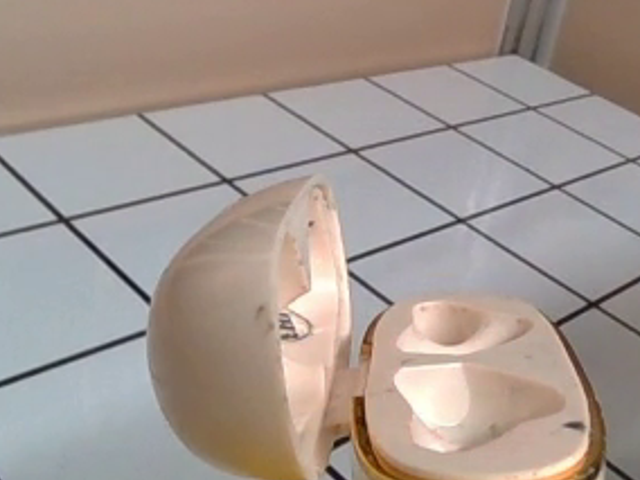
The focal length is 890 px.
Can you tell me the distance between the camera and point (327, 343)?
0.100 metres

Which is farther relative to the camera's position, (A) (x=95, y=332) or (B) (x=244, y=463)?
(A) (x=95, y=332)

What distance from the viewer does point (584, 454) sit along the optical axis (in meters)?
0.071

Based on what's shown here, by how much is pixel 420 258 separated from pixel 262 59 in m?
0.274

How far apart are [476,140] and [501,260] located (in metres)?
0.166

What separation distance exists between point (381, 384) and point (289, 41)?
64.9 cm

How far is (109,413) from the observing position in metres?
0.363

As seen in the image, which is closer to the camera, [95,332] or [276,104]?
[95,332]

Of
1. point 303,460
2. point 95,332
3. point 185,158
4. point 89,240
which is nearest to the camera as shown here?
point 303,460

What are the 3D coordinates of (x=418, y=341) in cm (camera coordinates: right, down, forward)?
(1.0, 1.1, 9.2)

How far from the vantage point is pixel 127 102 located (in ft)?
2.106

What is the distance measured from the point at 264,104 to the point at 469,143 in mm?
149

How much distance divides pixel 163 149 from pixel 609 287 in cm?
27.9

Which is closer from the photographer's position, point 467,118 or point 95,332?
point 95,332

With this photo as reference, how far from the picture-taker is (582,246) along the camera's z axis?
1.739ft

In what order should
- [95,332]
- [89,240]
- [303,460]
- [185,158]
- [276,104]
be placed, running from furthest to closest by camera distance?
[276,104], [185,158], [89,240], [95,332], [303,460]

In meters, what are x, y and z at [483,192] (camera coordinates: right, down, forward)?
(0.107, -0.031, 0.574)

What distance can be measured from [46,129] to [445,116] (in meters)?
0.283

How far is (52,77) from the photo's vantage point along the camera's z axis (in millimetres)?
598

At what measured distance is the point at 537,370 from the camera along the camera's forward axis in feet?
0.275

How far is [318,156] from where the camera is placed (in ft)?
1.918

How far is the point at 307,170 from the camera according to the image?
566 millimetres

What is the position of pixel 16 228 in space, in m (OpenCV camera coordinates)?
(-0.147, -0.006, 0.465)
